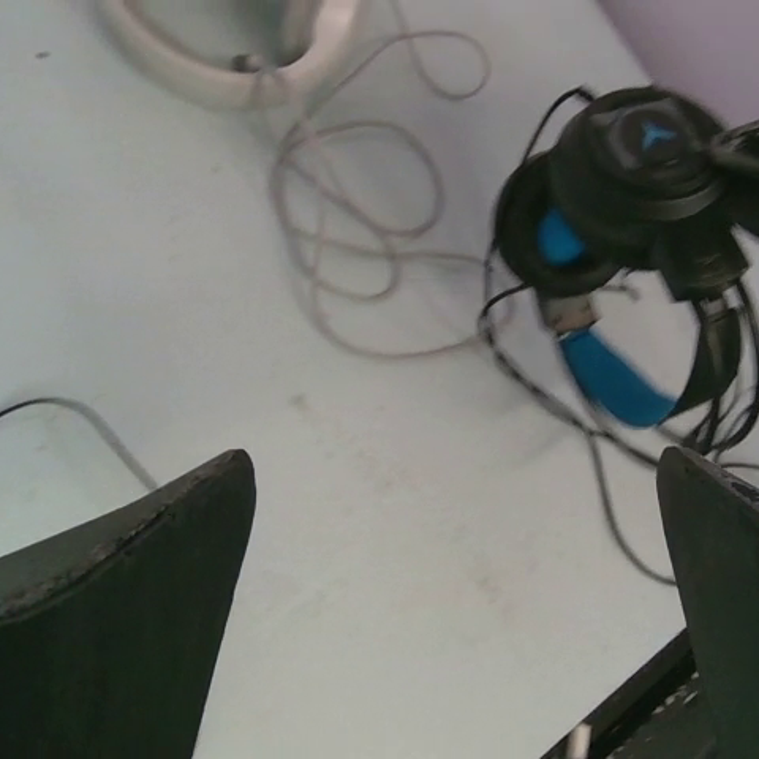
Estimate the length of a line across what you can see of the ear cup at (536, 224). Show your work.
Real size ≈ 8.7 cm
Endpoints: (507, 180), (583, 295)
Size in pixels = √((583 − 507)² + (295 − 180)²) = 138 px
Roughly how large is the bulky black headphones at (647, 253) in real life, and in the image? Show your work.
Real size ≈ 16.7 cm
Endpoints: (569, 122), (728, 386)
Size in pixels = √((728 − 569)² + (386 − 122)²) = 308 px
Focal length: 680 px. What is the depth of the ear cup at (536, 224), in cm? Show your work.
Depth = focal length × real size / size in pixels = 680 × 8.7 / 138 = 42.9 cm
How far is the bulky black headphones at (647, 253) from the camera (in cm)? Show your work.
Depth = focal length × real size / size in pixels = 680 × 16.7 / 308 = 36.9 cm
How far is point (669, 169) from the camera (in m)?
0.344
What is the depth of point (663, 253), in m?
0.349
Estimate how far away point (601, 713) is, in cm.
45.0
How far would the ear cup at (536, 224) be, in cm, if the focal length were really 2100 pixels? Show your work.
Depth = focal length × real size / size in pixels = 2100 × 8.7 / 138 = 132.4 cm
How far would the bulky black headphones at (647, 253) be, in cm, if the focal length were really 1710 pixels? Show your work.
Depth = focal length × real size / size in pixels = 1710 × 16.7 / 308 = 92.7 cm
